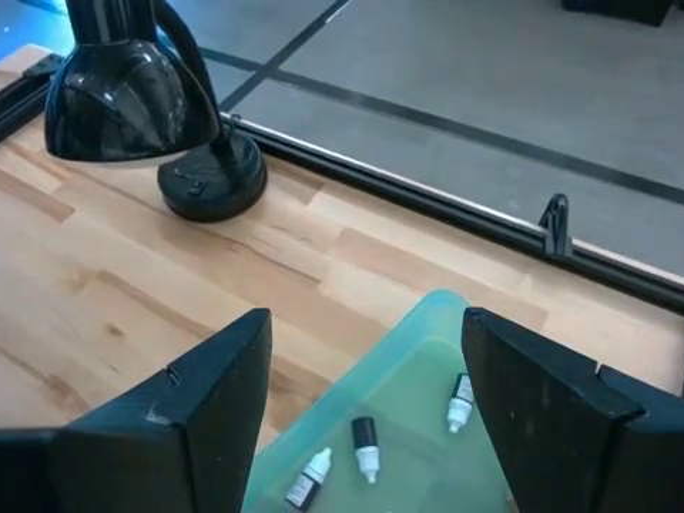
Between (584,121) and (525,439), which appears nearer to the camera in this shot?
(525,439)

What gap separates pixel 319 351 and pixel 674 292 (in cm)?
33.7

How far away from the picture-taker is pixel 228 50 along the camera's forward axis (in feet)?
7.85

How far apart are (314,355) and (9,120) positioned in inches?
22.46

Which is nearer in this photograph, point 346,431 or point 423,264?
point 346,431

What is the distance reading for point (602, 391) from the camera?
6.9 centimetres

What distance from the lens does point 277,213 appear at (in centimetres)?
53.6

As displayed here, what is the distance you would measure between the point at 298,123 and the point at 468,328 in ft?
6.60

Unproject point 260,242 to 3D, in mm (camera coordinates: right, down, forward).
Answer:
(-91, -15, 512)

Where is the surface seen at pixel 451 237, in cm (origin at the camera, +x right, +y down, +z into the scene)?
(11.7, -2.1, 50.3)

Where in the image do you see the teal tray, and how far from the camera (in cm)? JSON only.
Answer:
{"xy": [409, 374], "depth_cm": 41.7}

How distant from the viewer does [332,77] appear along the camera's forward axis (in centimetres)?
220.0

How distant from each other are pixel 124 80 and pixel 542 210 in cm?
160.6

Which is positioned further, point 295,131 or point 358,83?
point 358,83

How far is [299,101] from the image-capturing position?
82.87 inches

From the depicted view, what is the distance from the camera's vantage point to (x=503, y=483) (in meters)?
0.36

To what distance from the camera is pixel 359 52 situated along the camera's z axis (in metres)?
2.31

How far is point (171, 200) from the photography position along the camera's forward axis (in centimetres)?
52.6
